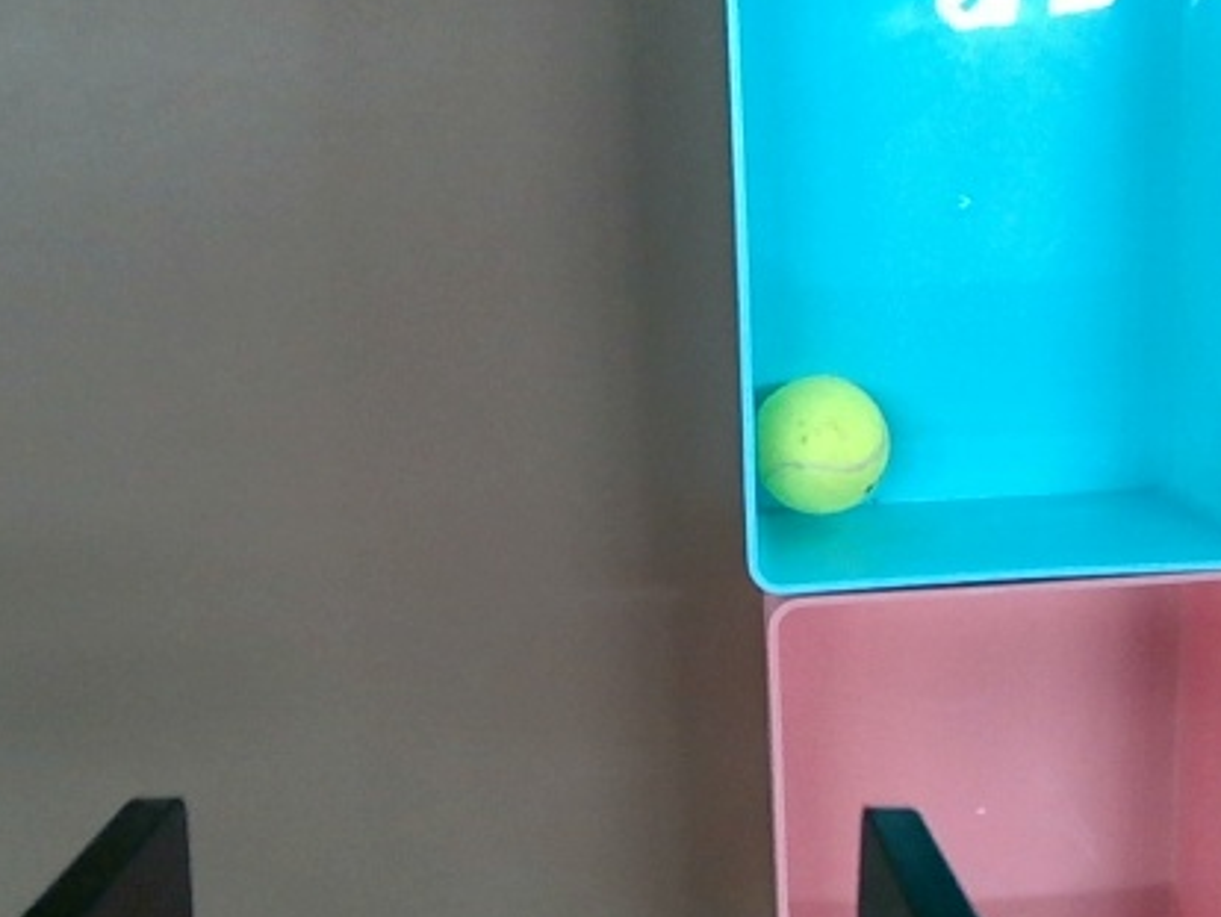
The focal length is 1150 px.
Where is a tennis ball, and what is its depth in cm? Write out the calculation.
Pixel: (821, 426)
Edge pixels: (822, 375), (822, 514)
Apparent size = 514 − 375 = 139 px
True size ≈ 6.5 cm
Distance from the camera = focal length × true size ÷ apparent size = 1150 × 6.5 ÷ 139 = 53.8 cm
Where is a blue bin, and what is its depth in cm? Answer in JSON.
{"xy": [1030, 16], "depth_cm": 54.8}
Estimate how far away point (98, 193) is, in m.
0.567
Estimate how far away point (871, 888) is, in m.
0.140
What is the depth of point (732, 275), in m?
0.572
